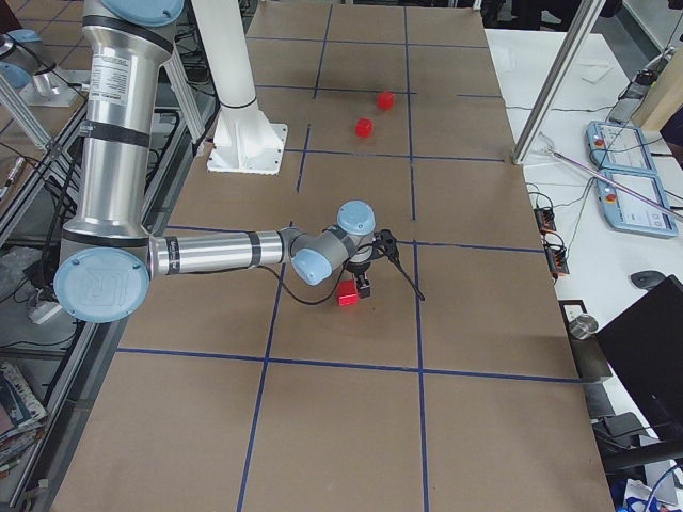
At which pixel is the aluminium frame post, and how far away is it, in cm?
(586, 16), 101.7 cm
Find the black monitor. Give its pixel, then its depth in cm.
(644, 346), 85.8 cm
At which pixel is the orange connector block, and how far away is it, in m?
(544, 214), 1.386 m
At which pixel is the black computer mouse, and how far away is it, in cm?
(647, 280), 125.8 cm
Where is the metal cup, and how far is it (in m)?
(583, 326), 1.085 m
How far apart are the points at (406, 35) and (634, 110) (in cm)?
108.2
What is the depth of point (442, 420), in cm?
93.8
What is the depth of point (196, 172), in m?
1.411
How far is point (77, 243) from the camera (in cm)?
55.0
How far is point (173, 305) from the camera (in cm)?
111.4
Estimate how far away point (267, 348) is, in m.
1.040
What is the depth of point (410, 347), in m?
1.042
